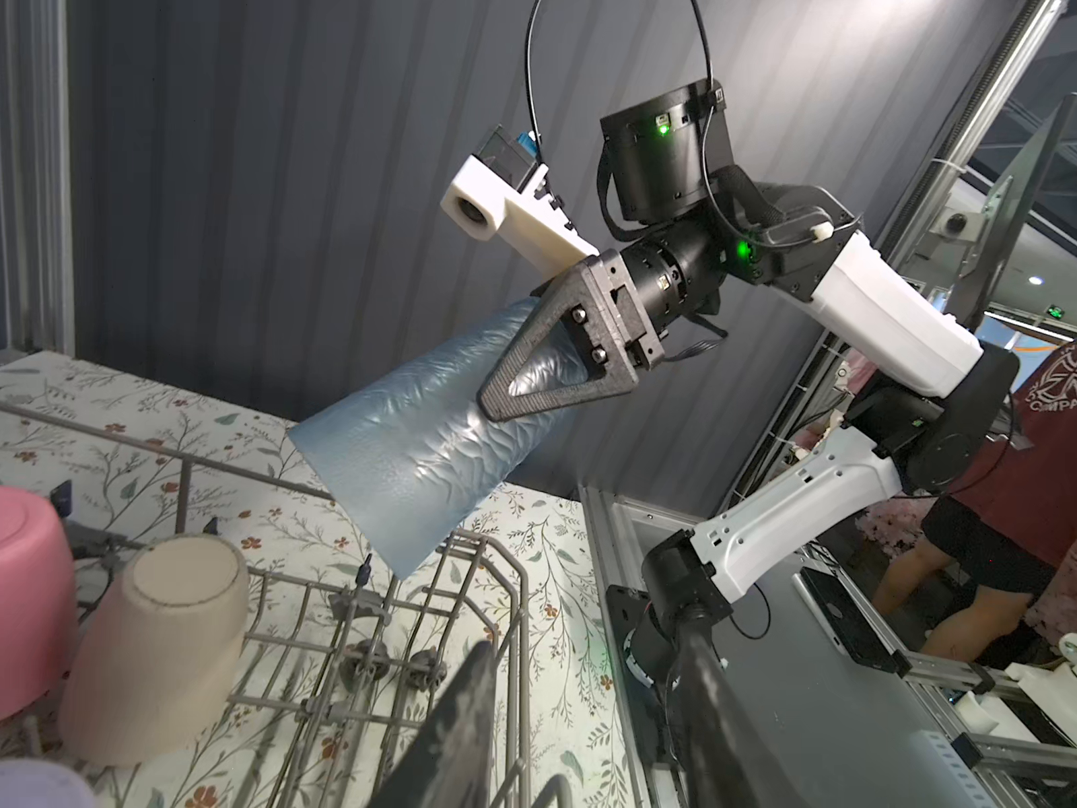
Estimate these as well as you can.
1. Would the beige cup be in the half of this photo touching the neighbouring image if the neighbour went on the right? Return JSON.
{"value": "no"}
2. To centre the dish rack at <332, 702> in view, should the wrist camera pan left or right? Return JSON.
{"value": "left"}
